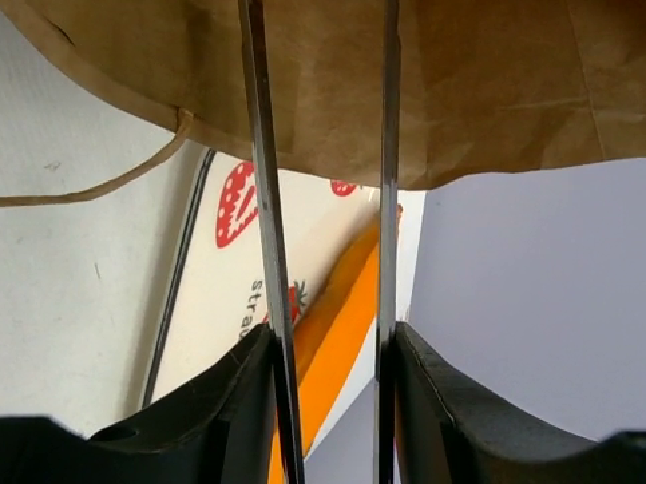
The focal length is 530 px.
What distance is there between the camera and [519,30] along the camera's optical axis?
178 millimetres

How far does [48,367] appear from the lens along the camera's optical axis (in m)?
0.27

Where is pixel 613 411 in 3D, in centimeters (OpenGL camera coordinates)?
(37.7, -22.0, -66.5)

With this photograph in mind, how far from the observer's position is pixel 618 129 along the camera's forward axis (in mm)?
160

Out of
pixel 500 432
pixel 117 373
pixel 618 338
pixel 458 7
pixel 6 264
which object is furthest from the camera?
pixel 618 338

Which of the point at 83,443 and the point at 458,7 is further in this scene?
the point at 458,7

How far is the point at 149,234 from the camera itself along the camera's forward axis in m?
0.29

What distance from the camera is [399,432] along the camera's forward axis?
0.12 meters

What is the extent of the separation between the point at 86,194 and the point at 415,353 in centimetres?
19.8

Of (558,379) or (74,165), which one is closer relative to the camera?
(74,165)

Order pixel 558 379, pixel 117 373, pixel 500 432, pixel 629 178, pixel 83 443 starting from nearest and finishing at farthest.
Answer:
pixel 83 443 → pixel 500 432 → pixel 117 373 → pixel 629 178 → pixel 558 379

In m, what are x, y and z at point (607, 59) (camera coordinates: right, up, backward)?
(0.091, 0.058, -0.164)

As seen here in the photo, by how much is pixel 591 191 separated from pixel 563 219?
0.05m

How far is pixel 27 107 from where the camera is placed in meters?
0.21

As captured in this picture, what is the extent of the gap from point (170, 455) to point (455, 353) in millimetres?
777

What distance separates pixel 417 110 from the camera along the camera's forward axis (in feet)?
0.62

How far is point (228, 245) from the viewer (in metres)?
0.35

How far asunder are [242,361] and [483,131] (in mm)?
118

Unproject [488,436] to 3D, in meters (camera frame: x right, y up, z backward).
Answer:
(0.022, -0.026, -0.069)

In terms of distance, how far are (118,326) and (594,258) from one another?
0.51 metres

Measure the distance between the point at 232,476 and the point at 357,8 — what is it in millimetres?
167

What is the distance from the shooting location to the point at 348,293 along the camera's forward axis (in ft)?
1.50

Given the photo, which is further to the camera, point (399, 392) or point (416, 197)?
point (416, 197)
